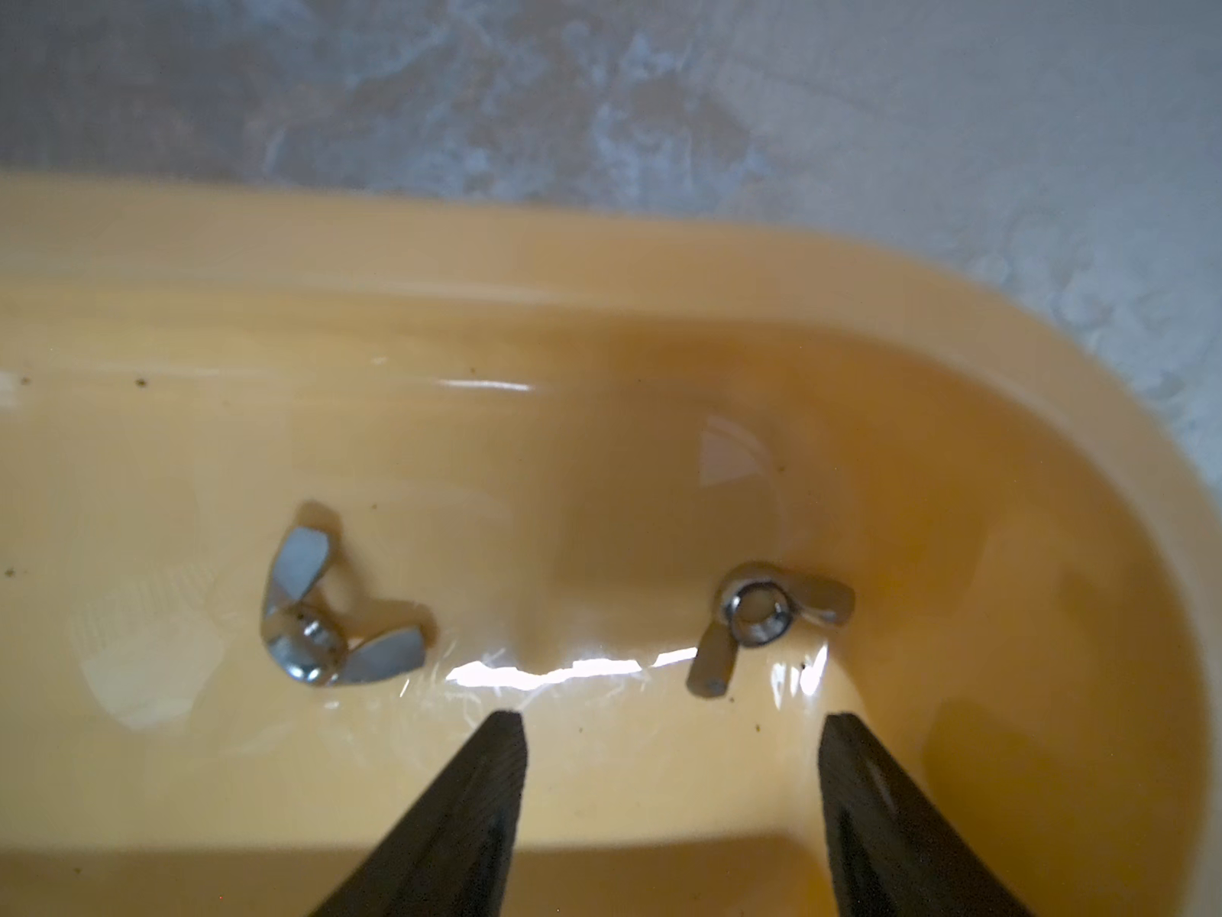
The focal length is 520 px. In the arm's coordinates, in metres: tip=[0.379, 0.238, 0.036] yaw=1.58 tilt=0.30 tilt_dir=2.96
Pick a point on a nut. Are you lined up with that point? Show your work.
Nut: pixel (767, 620)
Spot straight below the gripper: (671, 684)
Gap right in the image ≈ 0.020 m
Gap up in the image ≈ 0.016 m
Image right, in the arm's axes = (cos(yaw), sin(yaw)) = (cos(1.58), sin(1.58)) = (-0.009, 1.000)
Image up, in the arm's axes = (-sin(yaw), cos(yaw)) = (-1.000, -0.009)
Move = gap right × image right + gap up × image up = 0.020 × (-0.009, 1.000) + 0.016 × (-1.000, -0.009) = (-0.016, 0.020) m
Target = tip + move = (0.379, 0.238) + (-0.016, 0.020) = (0.363, 0.258) m
Length of the move = √((-0.016)² + 0.020²) = 0.026 m
Lined up (within 0.02 m)? 0.026 ≥ 0.02, so no
